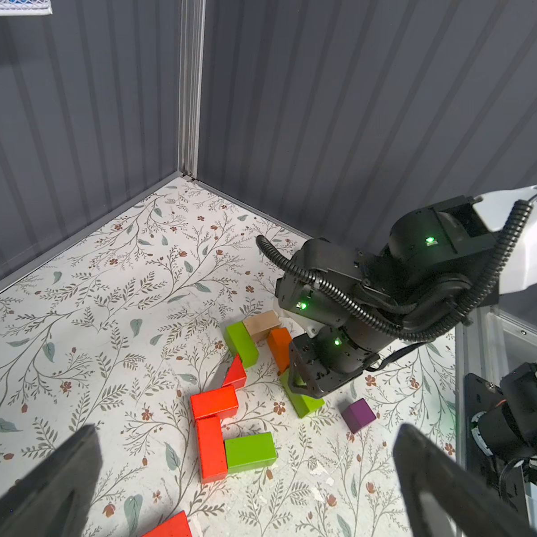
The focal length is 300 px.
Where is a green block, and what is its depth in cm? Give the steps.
Location: (250, 452)
Edge pixels: (226, 457), (274, 447)
Size in pixels = sqrt((274 - 226)**2 + (457 - 447)**2) = 49 px
Actual size ~ 6.0 cm
Depth = focal length * actual size / size in pixels = 300 * 6.0 / 49 = 36.7 cm
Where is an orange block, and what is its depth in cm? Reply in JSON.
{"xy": [211, 444], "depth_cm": 35.9}
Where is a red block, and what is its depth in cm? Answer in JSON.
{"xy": [235, 379], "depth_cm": 41.9}
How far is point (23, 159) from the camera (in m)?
0.460
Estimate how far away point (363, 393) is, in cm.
46.9
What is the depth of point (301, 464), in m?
0.389
